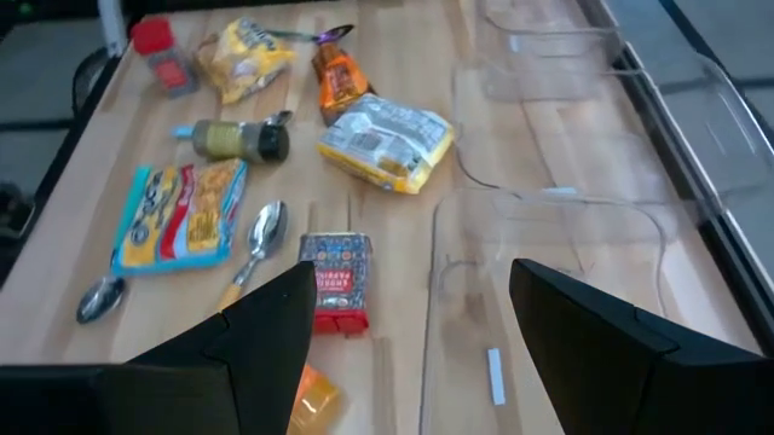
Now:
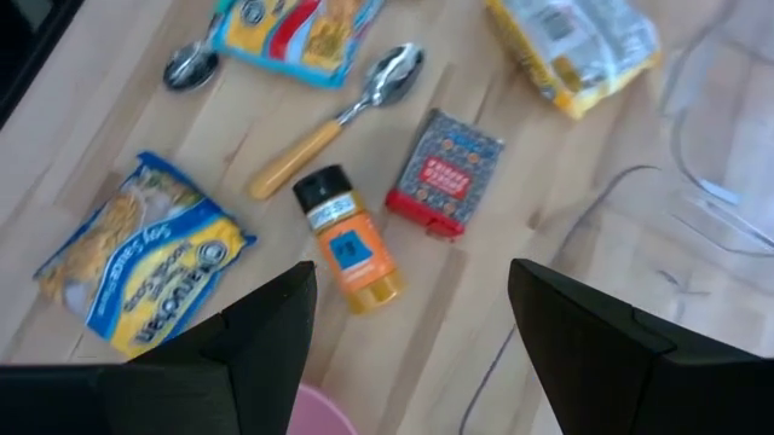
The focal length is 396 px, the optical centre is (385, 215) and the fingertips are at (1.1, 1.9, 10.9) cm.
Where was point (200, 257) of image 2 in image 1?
out of view
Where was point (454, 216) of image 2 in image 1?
[349, 307]
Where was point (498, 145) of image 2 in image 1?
[362, 237]
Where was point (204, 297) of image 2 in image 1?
out of view
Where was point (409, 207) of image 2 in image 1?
[317, 322]
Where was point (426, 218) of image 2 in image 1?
[329, 320]
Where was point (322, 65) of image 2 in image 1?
[206, 247]
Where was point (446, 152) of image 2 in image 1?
[324, 262]
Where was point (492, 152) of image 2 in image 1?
[360, 244]
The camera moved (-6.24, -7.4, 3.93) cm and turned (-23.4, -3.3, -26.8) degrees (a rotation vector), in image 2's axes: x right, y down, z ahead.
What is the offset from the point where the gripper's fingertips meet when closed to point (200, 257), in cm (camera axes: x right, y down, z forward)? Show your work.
Same point in image 1: out of view, so can't triangulate
Depth ≈ 29.7 cm
Right of the camera ≈ -14.0 cm
Down from the camera ≈ 3.3 cm
From the fingertips = (right, down, depth) − fingertips = (-14.0, 3.3, 29.7) − (1.1, 1.9, 10.9) = (-15.1, 1.4, 18.8) cm
Is that point where the fingertips would close? no
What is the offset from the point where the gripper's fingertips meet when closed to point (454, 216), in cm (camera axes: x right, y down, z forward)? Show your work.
Same point in image 1: (349, 307)
Lens distortion: small
Corrected for the turn = (349, 307) rotated by (23.4, 3.3, 26.8) degrees = (372, 128)
Shift in y = 128 − 216 = -88 px
Pixels from centre = 128 − 215 = -87 px
Depth = (focal length × move down − pixels from centre × move ahead) / shift = (396 × (-7.4) − (-87) × 3.93) / (-88) = (-2930.4 − (-341.91)) / (-88) = -2588.49 / (-88) = 29.4 cm
Right of the camera = (x − centre x) × depth / focal length = (454 − 385) × 29.4 / 396 = 5.1 cm
Down from the camera = (y − centre y) × depth / focal length = (216 − 215) × 29.4 / 396 = 0.1 cm
From the fingertips = (right, down, depth) − fingertips = (5.1, 0.1, 29.4) − (1.1, 1.9, 10.9) = (4.0, -1.8, 18.5) cm
Is that point where the fingertips would close? no
